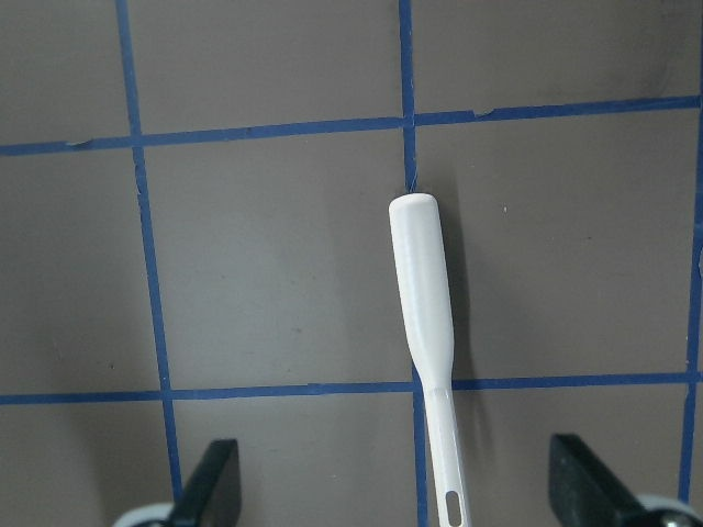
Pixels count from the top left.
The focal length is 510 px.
Let me know the depth of the surface at (x=415, y=464). No need to be exact.
Answer:
About 48 cm
Which one is deeper in the image, the surface at (x=531, y=336) or the surface at (x=456, y=490)?
Answer:
The surface at (x=531, y=336)
Looking at this photo, what's the depth of the surface at (x=514, y=366)? No need to be exact.
Answer:
About 46 cm
